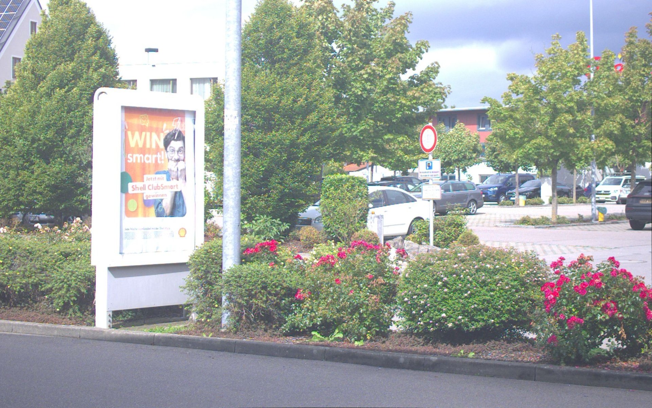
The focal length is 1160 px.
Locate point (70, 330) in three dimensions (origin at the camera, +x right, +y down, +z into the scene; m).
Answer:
(-2.65, 1.36, 12.18)

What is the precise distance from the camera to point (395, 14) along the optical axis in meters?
32.9

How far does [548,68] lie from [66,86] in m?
16.0

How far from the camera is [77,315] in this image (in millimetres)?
13655

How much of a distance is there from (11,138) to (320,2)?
31.1 feet

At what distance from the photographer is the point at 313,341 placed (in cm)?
1152

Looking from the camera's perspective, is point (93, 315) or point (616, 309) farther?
point (93, 315)

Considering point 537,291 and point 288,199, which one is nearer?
point 537,291

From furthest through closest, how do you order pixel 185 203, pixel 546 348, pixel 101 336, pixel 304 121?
pixel 304 121
pixel 185 203
pixel 101 336
pixel 546 348

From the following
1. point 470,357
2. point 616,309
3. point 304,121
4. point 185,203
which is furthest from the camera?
point 304,121

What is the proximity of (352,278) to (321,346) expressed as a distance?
2.75ft

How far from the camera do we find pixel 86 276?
13.6m

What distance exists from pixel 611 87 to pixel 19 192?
1984cm

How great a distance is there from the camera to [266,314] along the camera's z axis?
38.5ft

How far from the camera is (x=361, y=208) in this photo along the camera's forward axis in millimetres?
25092

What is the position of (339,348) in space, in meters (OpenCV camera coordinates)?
(0.14, 1.34, 10.56)

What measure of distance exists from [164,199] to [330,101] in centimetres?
1412

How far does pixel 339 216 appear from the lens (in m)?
25.1

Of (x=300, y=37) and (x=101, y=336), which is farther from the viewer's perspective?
(x=300, y=37)

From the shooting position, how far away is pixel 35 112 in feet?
108

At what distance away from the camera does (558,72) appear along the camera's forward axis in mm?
38569

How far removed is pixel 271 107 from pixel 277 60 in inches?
59.1

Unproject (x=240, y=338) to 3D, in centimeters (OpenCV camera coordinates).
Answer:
(-83, 137, 1162)
